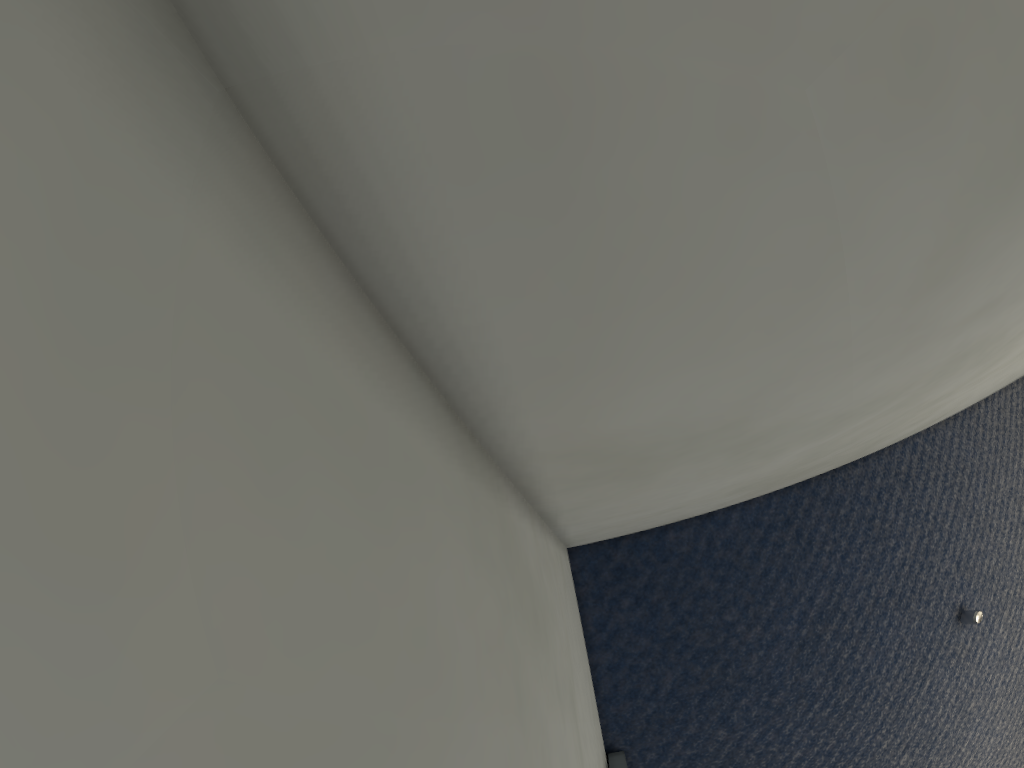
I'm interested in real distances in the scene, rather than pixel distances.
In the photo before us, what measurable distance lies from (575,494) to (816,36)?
54.2cm

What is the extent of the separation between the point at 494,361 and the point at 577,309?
5.0 centimetres

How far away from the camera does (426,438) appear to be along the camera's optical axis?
0.186m

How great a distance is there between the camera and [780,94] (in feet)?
0.299

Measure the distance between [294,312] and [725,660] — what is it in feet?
5.780

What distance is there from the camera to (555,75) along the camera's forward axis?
0.285 ft

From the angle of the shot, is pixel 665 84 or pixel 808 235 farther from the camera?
pixel 808 235

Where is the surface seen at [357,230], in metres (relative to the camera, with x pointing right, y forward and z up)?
(-0.047, 0.122, 0.047)

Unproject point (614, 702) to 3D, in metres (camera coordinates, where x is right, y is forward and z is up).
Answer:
(0.373, 1.255, -1.160)

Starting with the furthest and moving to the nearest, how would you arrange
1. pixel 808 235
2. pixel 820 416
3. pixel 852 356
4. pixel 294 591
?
pixel 820 416 → pixel 852 356 → pixel 808 235 → pixel 294 591

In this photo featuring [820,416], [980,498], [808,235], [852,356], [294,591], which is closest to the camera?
[294,591]

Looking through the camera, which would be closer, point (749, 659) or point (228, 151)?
point (228, 151)

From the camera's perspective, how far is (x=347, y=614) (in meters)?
0.086

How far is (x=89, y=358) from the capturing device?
0.123 feet

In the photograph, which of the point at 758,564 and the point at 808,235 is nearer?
the point at 808,235

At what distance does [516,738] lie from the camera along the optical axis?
18.7 cm

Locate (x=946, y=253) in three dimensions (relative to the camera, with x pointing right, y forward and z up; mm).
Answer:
(280, 170, 84)

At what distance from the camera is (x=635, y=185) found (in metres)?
0.123

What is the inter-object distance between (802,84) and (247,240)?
15.6 centimetres

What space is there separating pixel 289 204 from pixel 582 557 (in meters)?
1.609

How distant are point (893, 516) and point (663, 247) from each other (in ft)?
6.727

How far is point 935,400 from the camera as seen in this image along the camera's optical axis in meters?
0.700

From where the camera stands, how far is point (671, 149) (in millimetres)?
111
